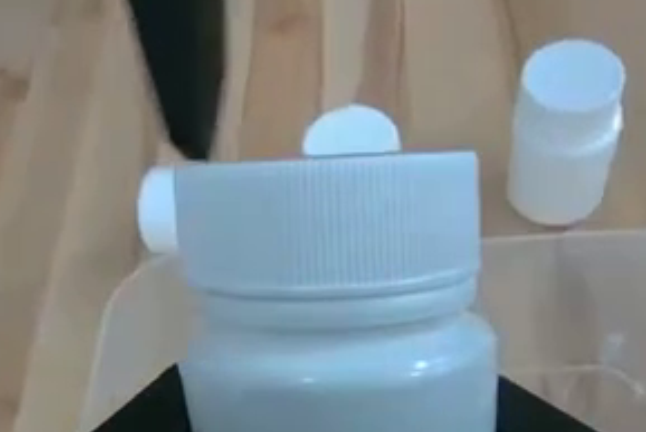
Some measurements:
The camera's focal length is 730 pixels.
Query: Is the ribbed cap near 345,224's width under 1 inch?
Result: Yep.
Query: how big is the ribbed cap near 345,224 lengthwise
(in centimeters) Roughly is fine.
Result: 3
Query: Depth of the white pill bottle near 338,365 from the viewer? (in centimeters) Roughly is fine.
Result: 7
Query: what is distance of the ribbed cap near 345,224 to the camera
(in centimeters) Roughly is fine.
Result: 7
